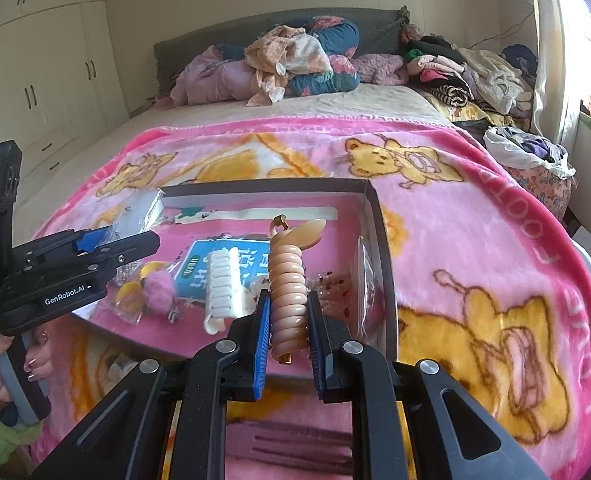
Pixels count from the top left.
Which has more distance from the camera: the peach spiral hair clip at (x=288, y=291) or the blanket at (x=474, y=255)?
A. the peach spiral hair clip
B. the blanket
B. the blanket
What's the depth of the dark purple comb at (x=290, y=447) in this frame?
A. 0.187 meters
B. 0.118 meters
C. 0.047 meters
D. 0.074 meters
B. 0.118 meters
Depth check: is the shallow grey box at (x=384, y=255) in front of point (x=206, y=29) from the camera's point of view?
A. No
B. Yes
B. Yes
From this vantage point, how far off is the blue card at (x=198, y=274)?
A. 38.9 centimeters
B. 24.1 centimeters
B. 24.1 centimeters
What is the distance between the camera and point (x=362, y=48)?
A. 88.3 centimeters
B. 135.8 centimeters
B. 135.8 centimeters
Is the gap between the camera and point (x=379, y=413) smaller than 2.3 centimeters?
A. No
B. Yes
A. No
